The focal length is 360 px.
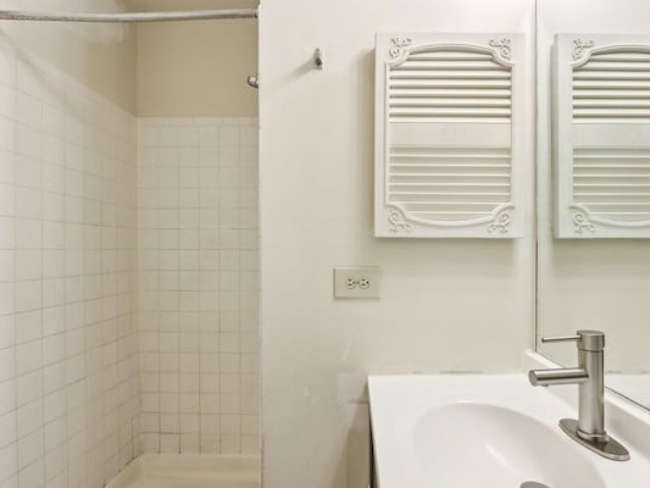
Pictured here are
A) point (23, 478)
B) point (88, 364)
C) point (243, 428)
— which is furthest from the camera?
point (243, 428)

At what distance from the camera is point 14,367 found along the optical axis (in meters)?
1.26

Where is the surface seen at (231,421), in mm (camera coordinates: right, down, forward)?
(-477, 915, 1868)

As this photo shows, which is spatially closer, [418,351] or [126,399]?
[418,351]

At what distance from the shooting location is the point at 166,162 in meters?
1.90

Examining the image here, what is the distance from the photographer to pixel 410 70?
104 centimetres

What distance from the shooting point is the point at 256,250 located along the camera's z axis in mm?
1876

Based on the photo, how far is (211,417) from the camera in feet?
6.14

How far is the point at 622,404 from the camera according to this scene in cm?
73

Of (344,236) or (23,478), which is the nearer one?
(344,236)

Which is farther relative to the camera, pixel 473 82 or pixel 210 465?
pixel 210 465

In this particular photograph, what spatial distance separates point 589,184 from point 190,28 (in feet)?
6.37

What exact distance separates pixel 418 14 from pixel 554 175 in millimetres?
637

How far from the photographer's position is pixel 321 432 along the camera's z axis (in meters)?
1.09

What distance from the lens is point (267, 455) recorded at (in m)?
1.09

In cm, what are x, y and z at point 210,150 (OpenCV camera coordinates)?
(-58, -48, 189)

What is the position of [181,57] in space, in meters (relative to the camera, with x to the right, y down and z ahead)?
(-0.73, -0.96, 1.90)

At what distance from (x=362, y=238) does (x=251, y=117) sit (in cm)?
113

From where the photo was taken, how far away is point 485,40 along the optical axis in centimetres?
102

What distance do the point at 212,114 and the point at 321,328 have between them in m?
1.35

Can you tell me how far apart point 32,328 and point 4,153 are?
1.96ft

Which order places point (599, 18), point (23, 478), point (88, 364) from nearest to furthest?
point (599, 18) → point (23, 478) → point (88, 364)

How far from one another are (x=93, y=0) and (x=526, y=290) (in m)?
2.13
